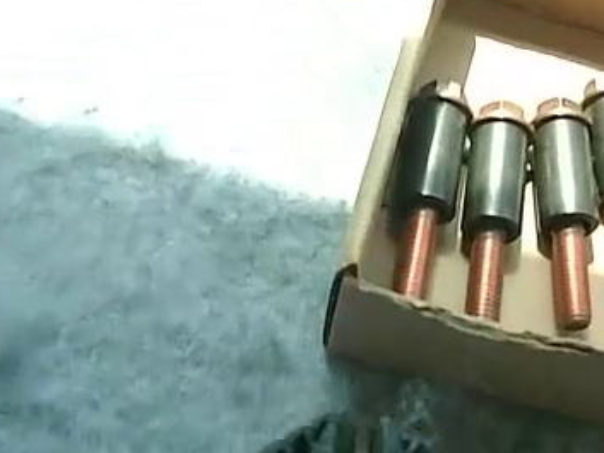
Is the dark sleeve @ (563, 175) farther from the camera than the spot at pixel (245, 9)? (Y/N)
N

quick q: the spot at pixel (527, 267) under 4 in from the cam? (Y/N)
N

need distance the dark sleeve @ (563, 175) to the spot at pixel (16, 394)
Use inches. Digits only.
6.2

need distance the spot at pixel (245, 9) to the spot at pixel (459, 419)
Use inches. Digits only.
6.0

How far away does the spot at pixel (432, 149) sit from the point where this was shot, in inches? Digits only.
8.7

